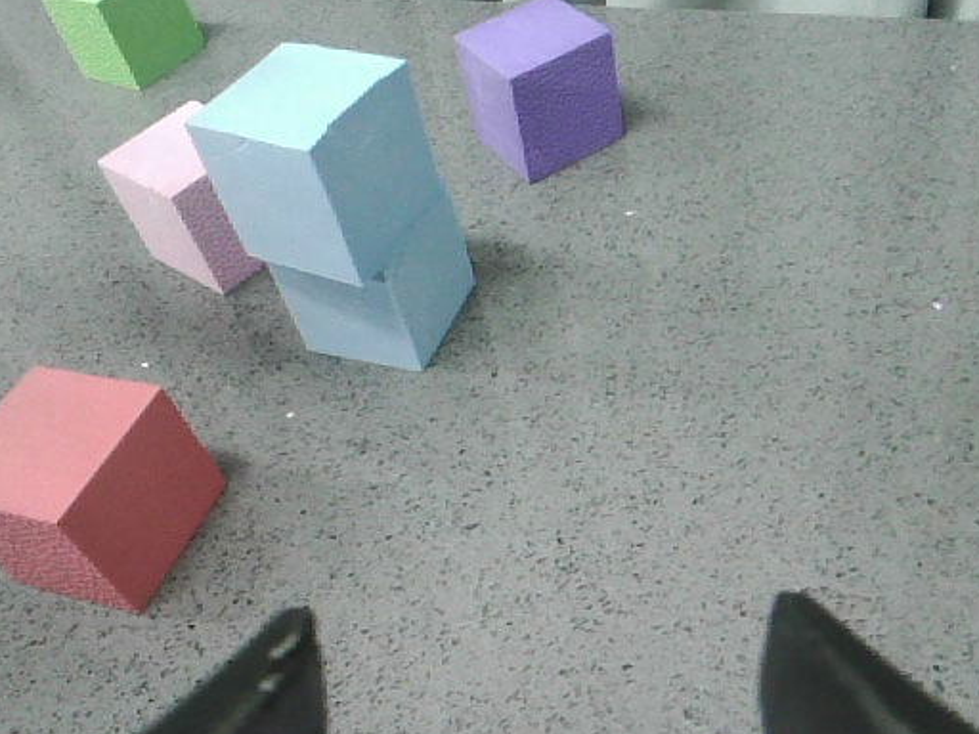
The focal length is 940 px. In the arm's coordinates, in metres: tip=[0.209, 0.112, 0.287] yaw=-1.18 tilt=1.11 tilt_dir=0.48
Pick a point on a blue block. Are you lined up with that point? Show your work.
Blue block: pixel (312, 148)
Going straight down, the gripper lands: below the image
Offset right in the image: about -0.088 m
Offset up in the image: about 0.223 m
Image right, in the arm's axes = (cos(yaw), sin(yaw)) = (cos(-1.18), sin(-1.18)) = (0.381, -0.925)
Image up, in the arm's axes = (-sin(yaw), cos(yaw)) = (0.925, 0.381)
Move = offset right * image right + offset up * image up = -0.088 * (0.381, -0.925) + 0.223 * (0.925, 0.381) = (0.173, 0.166) m
Target = tip + move = (0.209, 0.112) + (0.173, 0.166) = (0.382, 0.278) m
Distance to move = sqrt(0.173^2 + 0.166^2) = 0.240 m
Lined up (within 0.02 m)? 0.240 >= 0.02, so no
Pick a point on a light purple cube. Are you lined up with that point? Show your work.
Light purple cube: pixel (538, 67)
Going straight down, the gripper lands: below the image
Offset right in the image: about -0.023 m
Offset up in the image: about 0.372 m
Image right, in the arm's axes = (cos(yaw), sin(yaw)) = (cos(-1.18), sin(-1.18)) = (0.381, -0.925)
Image up, in the arm's axes = (-sin(yaw), cos(yaw)) = (0.925, 0.381)
Move = offset right * image right + offset up * image up = -0.023 * (0.381, -0.925) + 0.372 * (0.925, 0.381) = (0.335, 0.163) m
Target = tip + move = (0.209, 0.112) + (0.335, 0.163) = (0.544, 0.275) m
Distance to move = sqrt(0.335^2 + 0.163^2) = 0.373 m
Lined up (within 0.02 m)? 0.373 >= 0.02, so no
